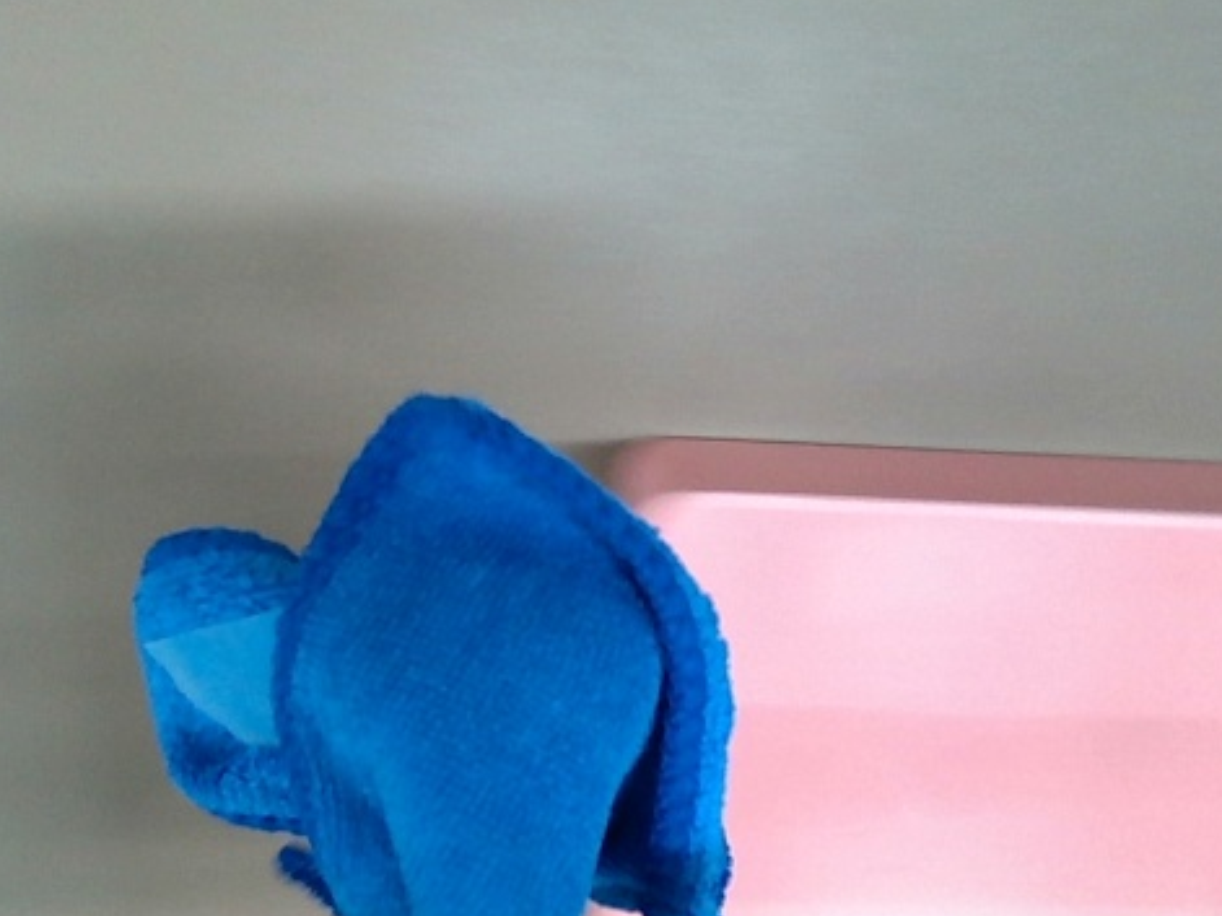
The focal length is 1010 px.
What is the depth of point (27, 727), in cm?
36.0
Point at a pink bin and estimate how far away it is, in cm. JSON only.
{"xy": [1054, 779], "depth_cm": 39.8}
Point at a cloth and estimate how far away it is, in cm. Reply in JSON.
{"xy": [473, 694], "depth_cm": 15.3}
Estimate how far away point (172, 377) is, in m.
0.320
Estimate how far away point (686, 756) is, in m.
0.168
